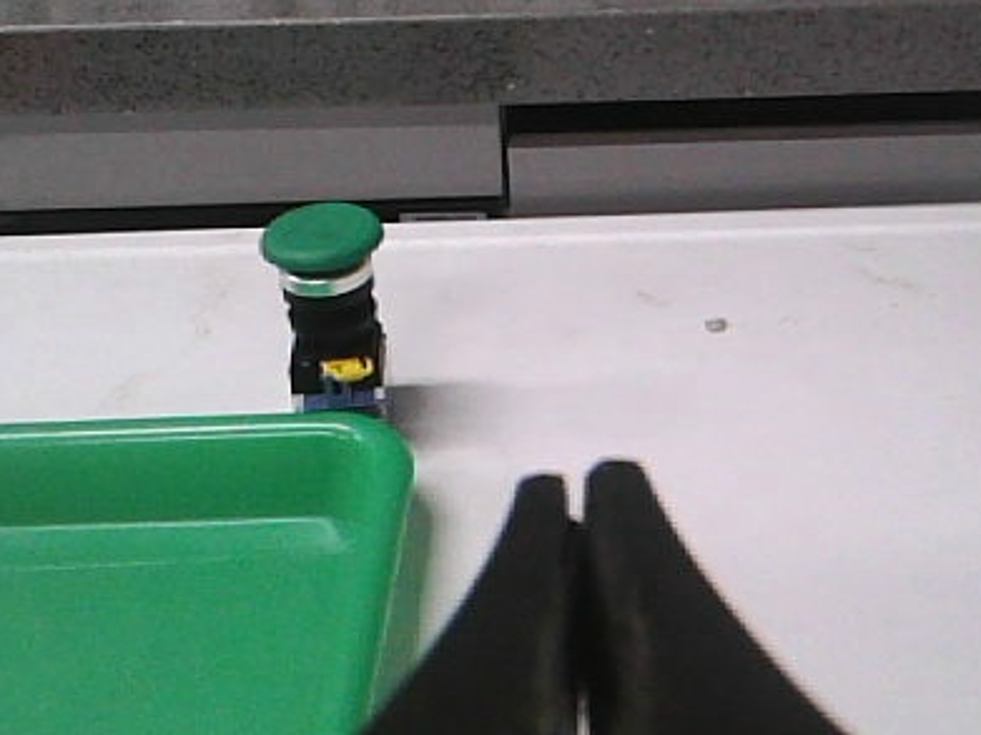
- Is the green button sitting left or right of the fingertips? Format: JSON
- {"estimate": "left"}
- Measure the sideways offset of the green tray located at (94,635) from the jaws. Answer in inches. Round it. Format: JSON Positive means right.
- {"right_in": -5}
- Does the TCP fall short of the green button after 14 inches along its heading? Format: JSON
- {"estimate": false}
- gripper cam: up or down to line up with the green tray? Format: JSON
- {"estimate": "down"}
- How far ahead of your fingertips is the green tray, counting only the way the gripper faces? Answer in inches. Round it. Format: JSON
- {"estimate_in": 7}
